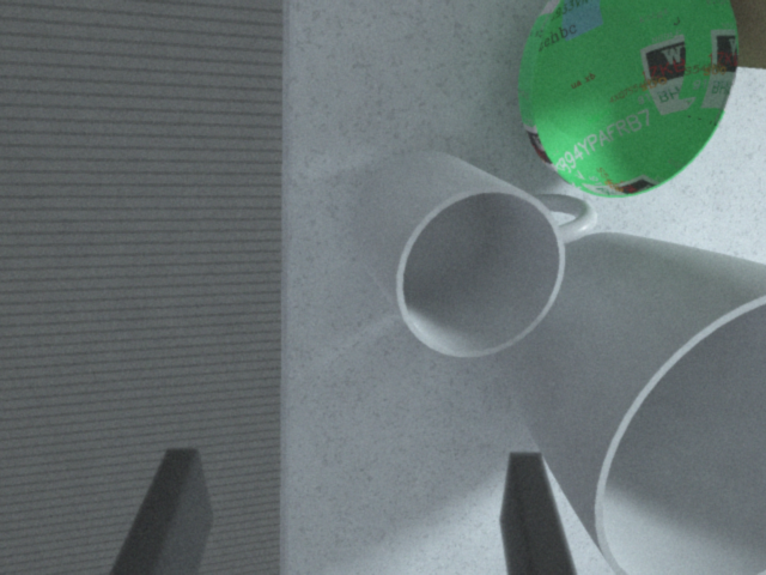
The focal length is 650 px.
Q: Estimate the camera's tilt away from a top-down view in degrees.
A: 27 deg
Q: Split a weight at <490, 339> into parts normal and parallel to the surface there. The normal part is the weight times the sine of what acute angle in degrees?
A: 0 deg
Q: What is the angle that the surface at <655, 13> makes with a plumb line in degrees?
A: 54 deg
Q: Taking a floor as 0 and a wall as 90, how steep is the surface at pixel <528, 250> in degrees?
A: 90 deg
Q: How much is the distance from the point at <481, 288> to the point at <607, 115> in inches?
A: 5 inches
